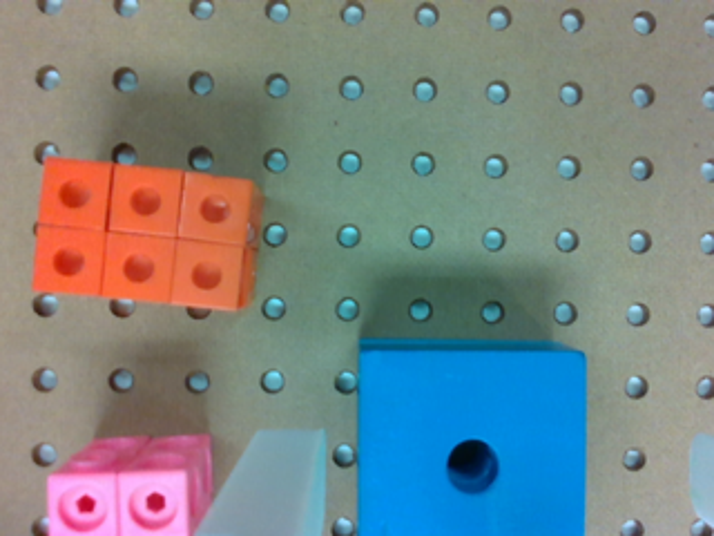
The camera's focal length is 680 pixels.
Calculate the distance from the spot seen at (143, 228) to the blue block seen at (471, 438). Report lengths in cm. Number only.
11.5
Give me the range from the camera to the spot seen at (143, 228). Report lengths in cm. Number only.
19.4
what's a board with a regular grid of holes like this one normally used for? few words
hanging or mounting tools and parts
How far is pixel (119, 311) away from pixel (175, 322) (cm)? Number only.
2.0
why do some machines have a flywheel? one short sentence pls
A flywheel stores rotational energy to keep the machine's speed steady.
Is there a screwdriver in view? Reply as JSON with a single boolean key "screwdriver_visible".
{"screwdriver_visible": false}
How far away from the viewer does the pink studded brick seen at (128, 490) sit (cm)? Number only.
19.6
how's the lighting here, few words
fairly even, with soft shadows
